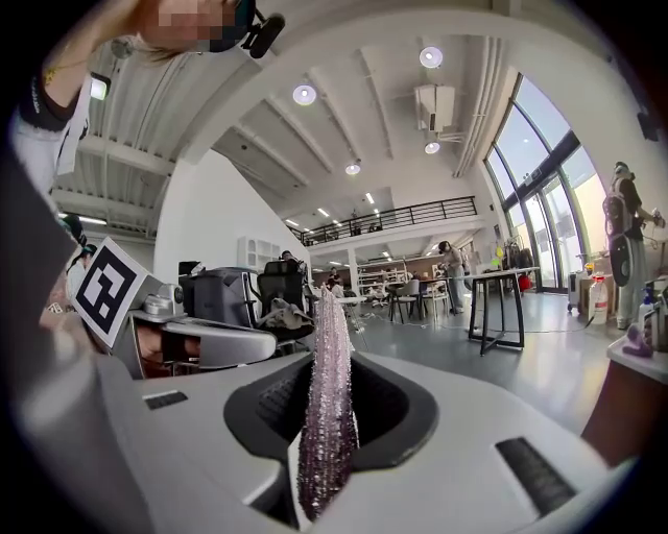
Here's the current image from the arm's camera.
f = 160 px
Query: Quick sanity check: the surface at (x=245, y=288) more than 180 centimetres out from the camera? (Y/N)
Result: N
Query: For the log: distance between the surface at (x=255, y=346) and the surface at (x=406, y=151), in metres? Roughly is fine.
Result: around 7.39 metres
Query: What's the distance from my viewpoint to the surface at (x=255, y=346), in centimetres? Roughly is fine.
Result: around 13 centimetres
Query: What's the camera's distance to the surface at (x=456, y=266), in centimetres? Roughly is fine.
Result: around 255 centimetres
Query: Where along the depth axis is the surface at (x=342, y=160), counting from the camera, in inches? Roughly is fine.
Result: around 223 inches
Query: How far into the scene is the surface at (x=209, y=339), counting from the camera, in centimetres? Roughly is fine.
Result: around 10 centimetres
